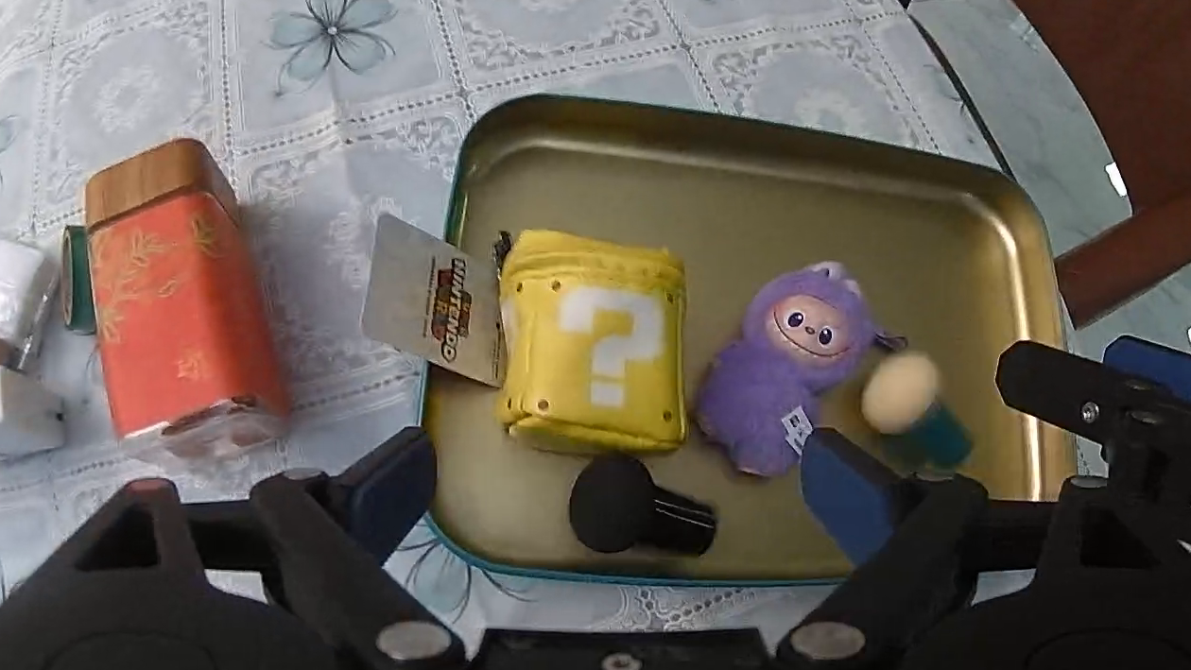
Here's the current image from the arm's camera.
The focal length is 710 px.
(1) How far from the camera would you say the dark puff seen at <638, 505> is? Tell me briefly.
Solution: 0.254 m from the camera.
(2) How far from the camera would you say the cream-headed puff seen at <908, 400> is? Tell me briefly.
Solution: 0.281 m from the camera.
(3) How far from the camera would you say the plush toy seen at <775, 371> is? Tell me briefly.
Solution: 0.286 m from the camera.
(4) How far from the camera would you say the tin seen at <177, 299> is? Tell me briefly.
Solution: 0.224 m from the camera.
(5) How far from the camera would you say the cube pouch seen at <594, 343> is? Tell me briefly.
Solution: 0.239 m from the camera.
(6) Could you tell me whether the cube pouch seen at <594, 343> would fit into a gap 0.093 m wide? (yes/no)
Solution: yes
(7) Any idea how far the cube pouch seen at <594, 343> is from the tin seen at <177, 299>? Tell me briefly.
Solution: Somewhere around 0.157 m.
